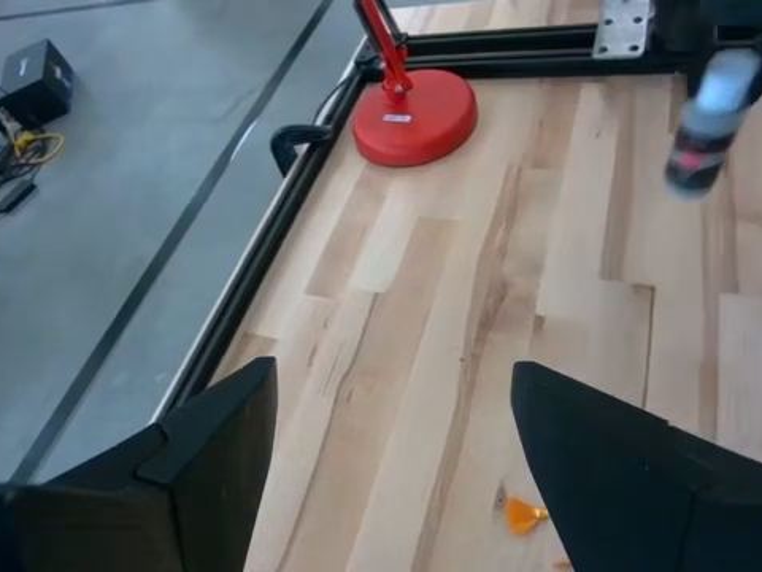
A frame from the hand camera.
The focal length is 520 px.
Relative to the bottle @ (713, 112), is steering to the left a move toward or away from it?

away from

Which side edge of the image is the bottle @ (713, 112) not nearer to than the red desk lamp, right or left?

left

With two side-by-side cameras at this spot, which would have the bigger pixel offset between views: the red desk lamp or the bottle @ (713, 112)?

the bottle

